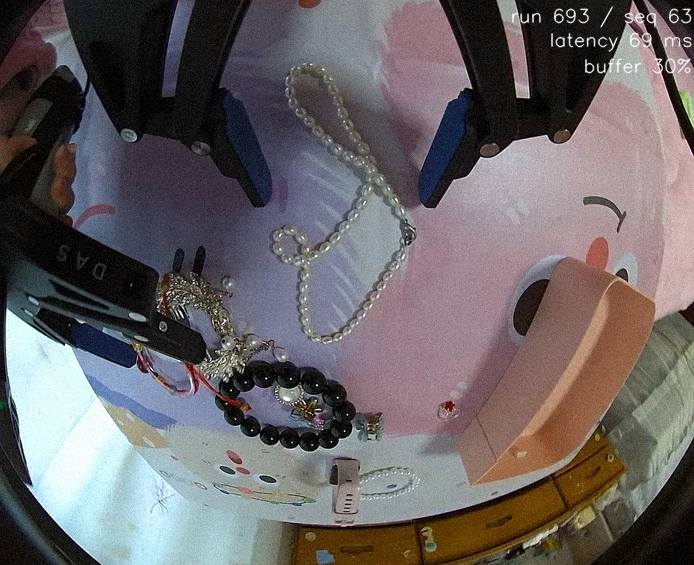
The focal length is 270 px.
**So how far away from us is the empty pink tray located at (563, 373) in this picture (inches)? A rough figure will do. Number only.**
4

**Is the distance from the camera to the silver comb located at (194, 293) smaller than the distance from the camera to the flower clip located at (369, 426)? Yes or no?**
Yes.

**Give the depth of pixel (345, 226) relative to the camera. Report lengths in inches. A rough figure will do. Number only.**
5

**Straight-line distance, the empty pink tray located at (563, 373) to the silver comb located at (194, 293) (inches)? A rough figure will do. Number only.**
8

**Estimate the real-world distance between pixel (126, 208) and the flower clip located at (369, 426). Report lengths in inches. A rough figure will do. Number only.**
8

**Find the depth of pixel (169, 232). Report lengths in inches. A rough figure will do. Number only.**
5

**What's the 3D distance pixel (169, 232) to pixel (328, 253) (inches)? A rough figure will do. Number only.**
4

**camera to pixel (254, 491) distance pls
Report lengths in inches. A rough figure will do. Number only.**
9

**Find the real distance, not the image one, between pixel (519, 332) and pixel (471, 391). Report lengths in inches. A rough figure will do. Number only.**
2

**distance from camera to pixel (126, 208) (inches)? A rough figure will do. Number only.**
5

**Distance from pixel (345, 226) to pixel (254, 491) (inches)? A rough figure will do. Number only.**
12

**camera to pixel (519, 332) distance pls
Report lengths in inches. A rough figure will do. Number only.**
6

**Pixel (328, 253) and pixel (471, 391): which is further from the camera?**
pixel (471, 391)

